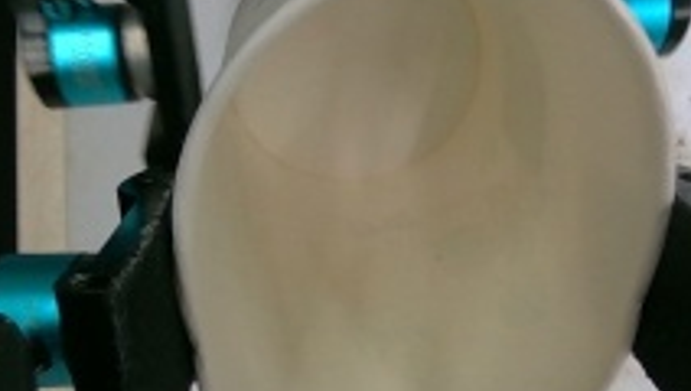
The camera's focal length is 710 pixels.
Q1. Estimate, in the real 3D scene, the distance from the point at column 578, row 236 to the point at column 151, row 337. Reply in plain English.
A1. The distance is about 64 millimeters.

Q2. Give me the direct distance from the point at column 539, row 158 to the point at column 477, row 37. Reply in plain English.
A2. Best guess: 32 millimeters.

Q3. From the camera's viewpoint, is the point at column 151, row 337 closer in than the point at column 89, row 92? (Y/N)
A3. Y.

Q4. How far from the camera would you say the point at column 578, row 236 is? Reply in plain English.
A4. I'd say 107 millimeters.

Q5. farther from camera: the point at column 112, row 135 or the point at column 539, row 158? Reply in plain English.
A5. Farther: the point at column 112, row 135

